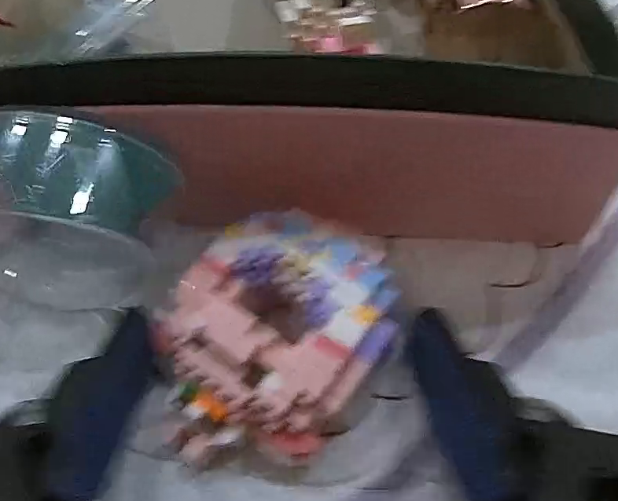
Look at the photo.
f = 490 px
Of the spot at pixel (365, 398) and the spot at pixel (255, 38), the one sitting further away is the spot at pixel (255, 38).
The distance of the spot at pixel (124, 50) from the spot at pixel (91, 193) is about 3.6 inches.
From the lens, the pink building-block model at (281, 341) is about 4.0 inches away.
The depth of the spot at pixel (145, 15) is 6.5 inches.
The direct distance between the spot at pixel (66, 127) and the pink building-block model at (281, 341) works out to 2.7 inches.
